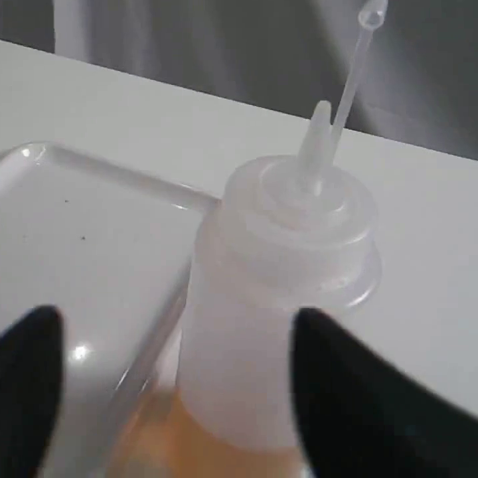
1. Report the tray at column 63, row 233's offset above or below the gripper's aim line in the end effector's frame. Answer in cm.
You'd move 9.9 centimetres down.
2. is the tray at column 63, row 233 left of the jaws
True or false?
true
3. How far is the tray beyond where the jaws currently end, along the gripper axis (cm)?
That'd be 30.4 centimetres.
